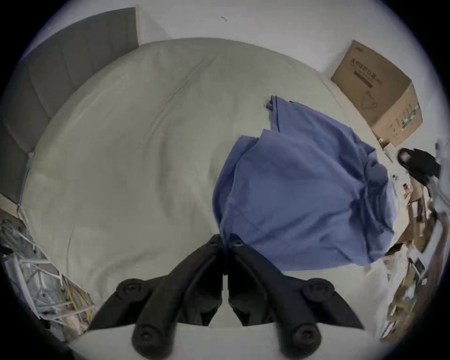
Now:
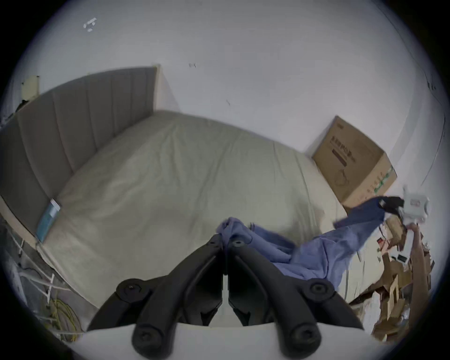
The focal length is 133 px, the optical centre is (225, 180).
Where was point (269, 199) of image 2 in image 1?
[293, 86]
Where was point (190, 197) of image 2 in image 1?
[176, 75]
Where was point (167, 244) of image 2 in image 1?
[127, 125]
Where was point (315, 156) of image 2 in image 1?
[334, 77]
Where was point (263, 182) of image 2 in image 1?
[280, 72]
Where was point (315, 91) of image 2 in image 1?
out of view
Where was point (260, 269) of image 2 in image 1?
on the gripper
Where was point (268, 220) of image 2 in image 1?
[299, 102]
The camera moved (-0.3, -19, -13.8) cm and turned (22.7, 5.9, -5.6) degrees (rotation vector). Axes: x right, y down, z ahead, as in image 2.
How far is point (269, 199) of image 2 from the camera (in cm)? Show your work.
Match in image 1: (293, 86)
Lens distortion: too large to triangulate
Depth by eye ≈ 51.3 cm
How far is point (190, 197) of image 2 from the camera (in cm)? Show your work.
Match in image 1: (176, 75)
Lens distortion: too large to triangulate
Depth by eye ≈ 41.3 cm
